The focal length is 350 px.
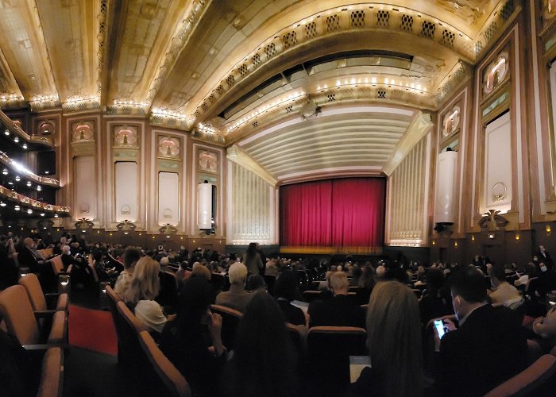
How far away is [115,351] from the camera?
3.56 metres

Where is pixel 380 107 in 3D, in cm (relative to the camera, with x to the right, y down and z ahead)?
(385, -343, 1324)

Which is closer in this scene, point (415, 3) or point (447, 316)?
point (447, 316)

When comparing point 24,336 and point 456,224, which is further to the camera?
point 456,224

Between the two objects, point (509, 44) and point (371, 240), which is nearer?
point (509, 44)

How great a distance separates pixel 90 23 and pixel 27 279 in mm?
11373

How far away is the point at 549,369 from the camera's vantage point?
1248 millimetres

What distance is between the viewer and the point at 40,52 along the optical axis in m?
13.6

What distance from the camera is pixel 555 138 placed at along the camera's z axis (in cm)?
638

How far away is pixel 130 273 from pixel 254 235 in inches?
598

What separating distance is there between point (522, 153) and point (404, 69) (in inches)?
226

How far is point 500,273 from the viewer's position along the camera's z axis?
3.27 meters

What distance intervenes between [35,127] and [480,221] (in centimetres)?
1825

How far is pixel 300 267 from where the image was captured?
8.50 m

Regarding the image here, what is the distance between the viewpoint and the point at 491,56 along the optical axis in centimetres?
853

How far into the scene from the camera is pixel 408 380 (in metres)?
1.27

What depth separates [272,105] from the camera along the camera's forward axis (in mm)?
15211

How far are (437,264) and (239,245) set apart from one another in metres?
10.4

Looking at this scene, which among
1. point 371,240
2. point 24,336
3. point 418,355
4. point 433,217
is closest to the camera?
point 418,355

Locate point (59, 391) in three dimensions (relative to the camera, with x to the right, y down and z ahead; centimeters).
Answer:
(-74, 65, 119)

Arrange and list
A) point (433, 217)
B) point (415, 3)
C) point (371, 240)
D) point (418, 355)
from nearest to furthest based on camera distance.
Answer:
point (418, 355), point (415, 3), point (433, 217), point (371, 240)

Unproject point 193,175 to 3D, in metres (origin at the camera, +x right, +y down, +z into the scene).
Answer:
(-4.06, -1.09, 16.84)

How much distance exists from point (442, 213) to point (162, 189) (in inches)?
466
